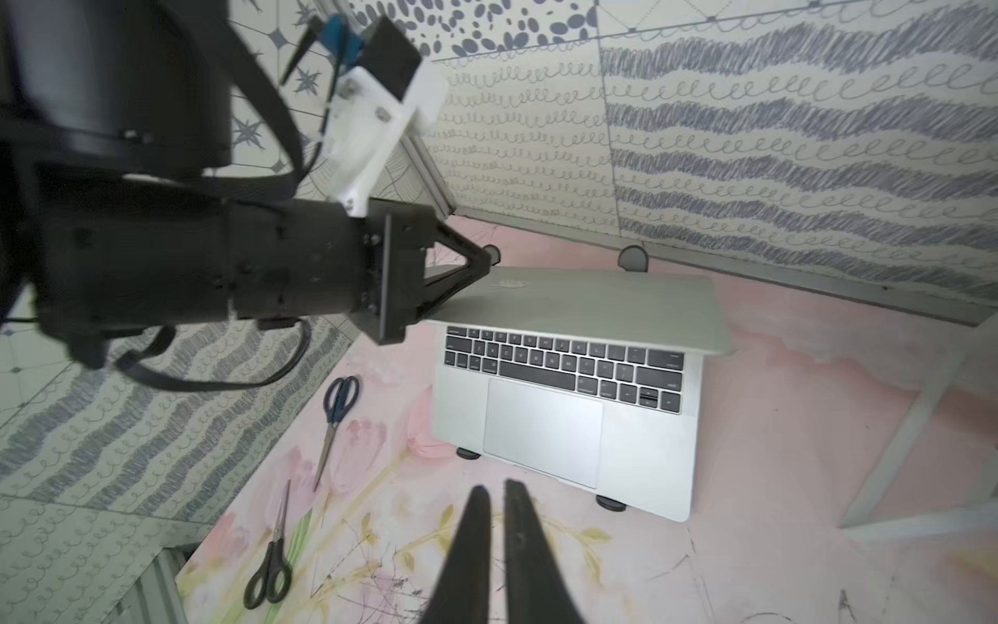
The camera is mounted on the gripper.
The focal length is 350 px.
What would the trackpad measure tip to tip? Roughly is fine.
5 in
So how far away from us is the laptop in this picture? Roughly is fine.
15 in
For a two-finger grasp, how wide is the trackpad? Roughly is fine.
3 in
Estimate the distance from the camera to the trackpad. Roughly is fine.
15 in
